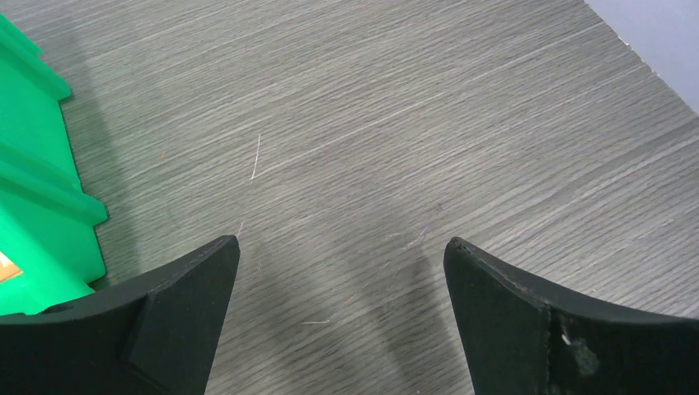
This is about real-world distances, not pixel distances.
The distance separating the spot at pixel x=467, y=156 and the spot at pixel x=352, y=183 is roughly 66 mm.
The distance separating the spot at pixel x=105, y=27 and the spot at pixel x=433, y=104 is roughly 228 mm.
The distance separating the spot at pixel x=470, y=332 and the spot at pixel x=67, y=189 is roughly 183 mm.
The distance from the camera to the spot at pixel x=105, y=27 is 242 mm.
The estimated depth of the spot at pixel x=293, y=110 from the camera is 212 mm.
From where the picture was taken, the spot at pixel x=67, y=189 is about 163 mm away.
